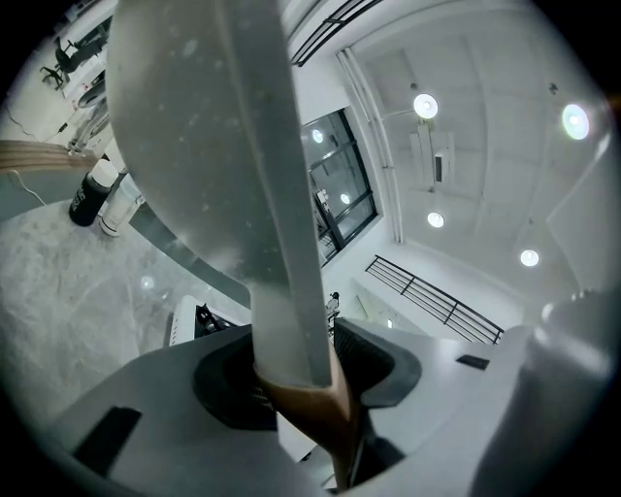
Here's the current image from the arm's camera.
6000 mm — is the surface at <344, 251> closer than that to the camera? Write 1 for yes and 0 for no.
1
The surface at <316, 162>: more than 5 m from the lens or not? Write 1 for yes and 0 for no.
0
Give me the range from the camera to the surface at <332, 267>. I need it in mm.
4090 mm.
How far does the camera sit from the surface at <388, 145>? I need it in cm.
285.0 cm.
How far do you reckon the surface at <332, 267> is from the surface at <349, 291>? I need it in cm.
159.5 cm.
